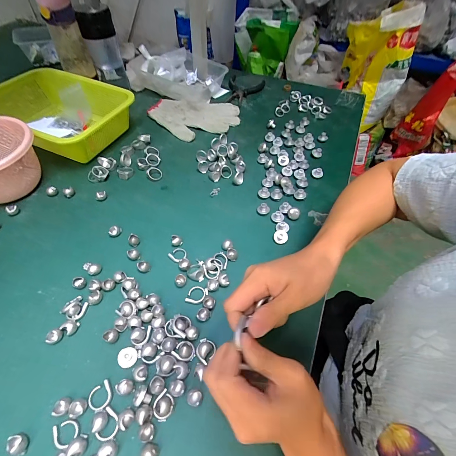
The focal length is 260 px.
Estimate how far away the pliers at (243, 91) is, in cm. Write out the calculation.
Edges: (228, 86), (265, 86)
True span parallel to the image plane: about 9.6 cm
Span in pixels = 265 - 228 = 37 px
Depth = focal length * true span / span in pixels = 260 * 9.6 / 37 = 67.5 cm
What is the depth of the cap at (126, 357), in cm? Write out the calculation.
Edges: (127, 346), (127, 368)
True span parallel to the image plane: about 2.5 cm
Span in pixels = 368 - 346 = 22 px
Depth = focal length * true span / span in pixels = 260 * 2.5 / 22 = 29.5 cm
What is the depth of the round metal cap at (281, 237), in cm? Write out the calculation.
Edges: (273, 237), (288, 237)
True span parallel to the image plane: about 2.3 cm
Span in pixels = 288 - 273 = 15 px
Depth = focal length * true span / span in pixels = 260 * 2.3 / 15 = 39.9 cm
